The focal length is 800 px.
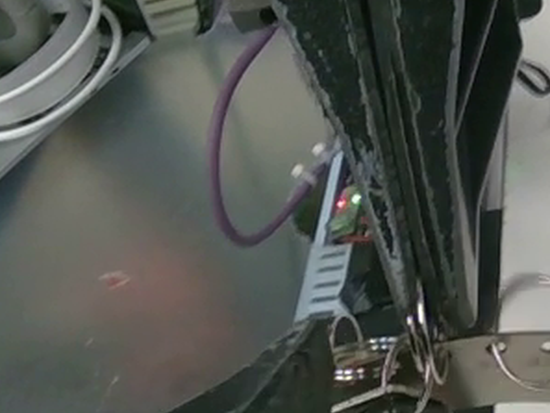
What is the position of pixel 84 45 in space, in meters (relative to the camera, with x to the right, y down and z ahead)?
(-0.154, -0.135, 0.738)

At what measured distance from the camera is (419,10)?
136mm

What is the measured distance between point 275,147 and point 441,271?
0.47 metres

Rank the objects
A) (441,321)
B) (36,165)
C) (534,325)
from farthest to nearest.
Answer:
(36,165) > (534,325) > (441,321)

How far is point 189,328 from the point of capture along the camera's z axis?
0.53 m

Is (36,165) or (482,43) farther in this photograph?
(36,165)

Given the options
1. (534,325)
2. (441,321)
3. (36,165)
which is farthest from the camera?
(36,165)

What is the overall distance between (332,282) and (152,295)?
0.438 ft

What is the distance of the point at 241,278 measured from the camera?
536 mm

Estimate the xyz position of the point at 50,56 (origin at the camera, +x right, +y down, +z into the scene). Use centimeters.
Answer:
(-17.7, -12.2, 72.3)

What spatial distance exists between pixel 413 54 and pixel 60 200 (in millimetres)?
583

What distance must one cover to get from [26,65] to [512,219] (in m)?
0.44

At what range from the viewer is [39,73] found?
0.71 meters

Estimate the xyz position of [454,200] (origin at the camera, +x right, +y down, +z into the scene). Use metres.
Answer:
(0.033, -0.001, 0.145)

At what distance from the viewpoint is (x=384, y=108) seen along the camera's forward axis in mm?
143

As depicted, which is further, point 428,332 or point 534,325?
point 534,325

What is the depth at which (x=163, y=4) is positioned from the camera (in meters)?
0.79

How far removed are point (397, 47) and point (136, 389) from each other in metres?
0.41

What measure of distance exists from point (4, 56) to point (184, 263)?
1.205 feet

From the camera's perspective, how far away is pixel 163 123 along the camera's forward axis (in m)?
0.70

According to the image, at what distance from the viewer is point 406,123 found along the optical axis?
142 millimetres

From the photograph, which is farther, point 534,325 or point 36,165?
point 36,165

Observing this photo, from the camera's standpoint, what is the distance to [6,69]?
837mm
